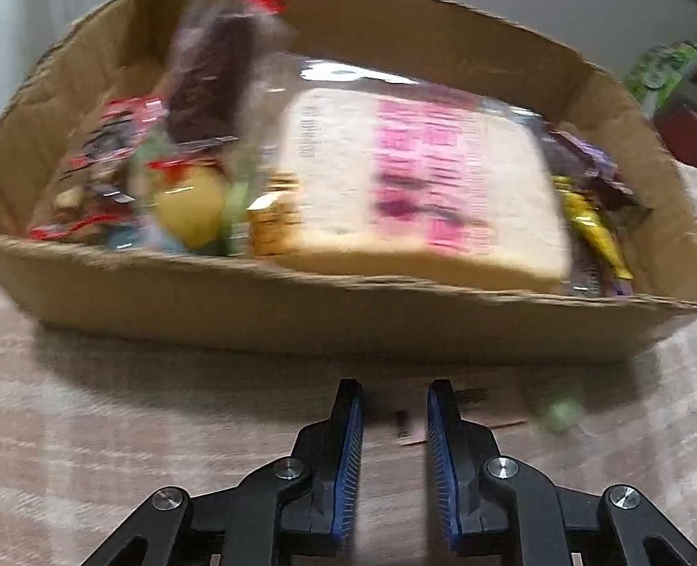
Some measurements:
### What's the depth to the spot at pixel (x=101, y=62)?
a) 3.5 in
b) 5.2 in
b

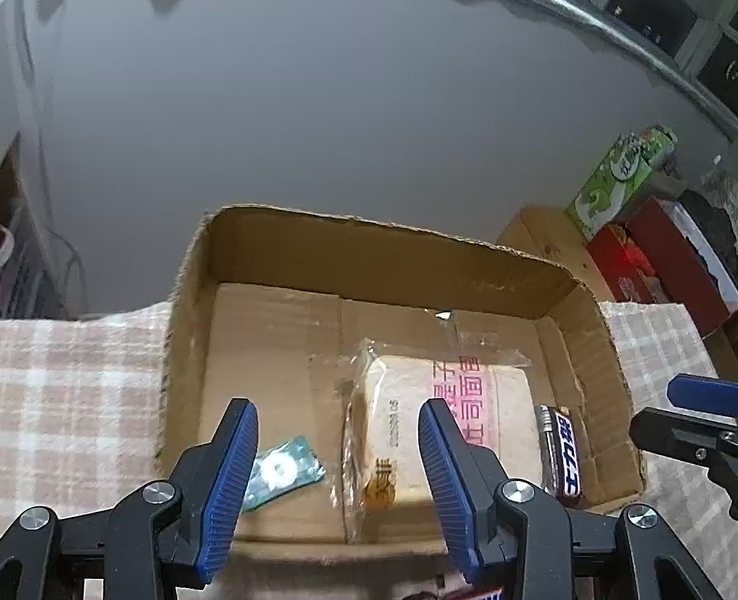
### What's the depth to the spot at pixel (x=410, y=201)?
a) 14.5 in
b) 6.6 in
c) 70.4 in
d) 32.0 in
d

